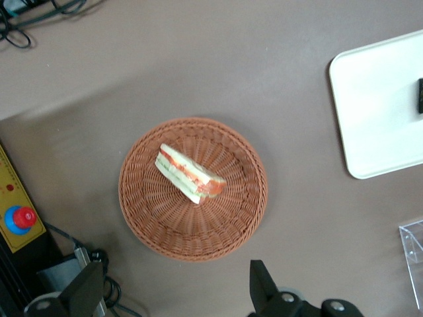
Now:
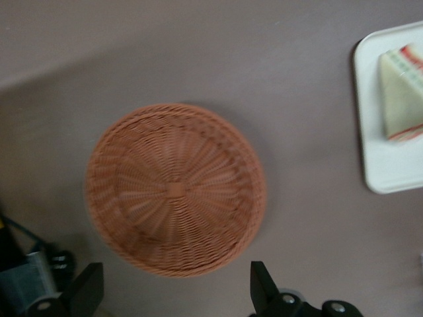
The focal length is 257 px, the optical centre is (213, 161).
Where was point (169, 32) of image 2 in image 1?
[180, 60]
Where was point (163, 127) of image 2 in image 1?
[180, 137]
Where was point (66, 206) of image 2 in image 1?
[99, 209]
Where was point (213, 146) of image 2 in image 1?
[221, 150]
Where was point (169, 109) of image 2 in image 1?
[186, 122]
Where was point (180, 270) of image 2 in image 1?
[201, 255]
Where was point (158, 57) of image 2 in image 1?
[172, 81]
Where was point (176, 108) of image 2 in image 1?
[191, 121]
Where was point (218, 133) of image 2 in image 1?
[226, 139]
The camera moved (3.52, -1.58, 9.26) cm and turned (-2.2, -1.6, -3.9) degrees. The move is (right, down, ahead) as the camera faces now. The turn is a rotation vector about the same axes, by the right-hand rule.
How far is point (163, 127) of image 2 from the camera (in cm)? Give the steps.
Match in image 1: (180, 137)
Lens distortion: small
Corrected for the turn = (180, 137) rotated by (2.2, 1.6, 3.9) degrees = (189, 125)
Disparity in x = 189 - 163 = 26 px
Pixels from centre = 189 - 213 = -24 px
Depth = (focal length * move right - pixels from centre * move ahead) / disparity = (257 * 3.52 - (-24) * 9.26) / 26 = (904.64 - (-222.24)) / 26 = 1126.88 / 26 = 43.3 cm
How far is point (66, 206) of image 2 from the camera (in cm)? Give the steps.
Match in image 1: (99, 209)
Lens distortion: small
Corrected for the turn = (99, 209) rotated by (2.2, 1.6, 3.9) degrees = (106, 191)
Disparity in x = 106 - 66 = 40 px
Pixels from centre = 106 - 213 = -107 px
Depth = (focal length * move right - pixels from centre * move ahead) / disparity = (257 * 3.52 - (-107) * 9.26) / 40 = (904.64 - (-990.82)) / 40 = 1895.46 / 40 = 47.4 cm
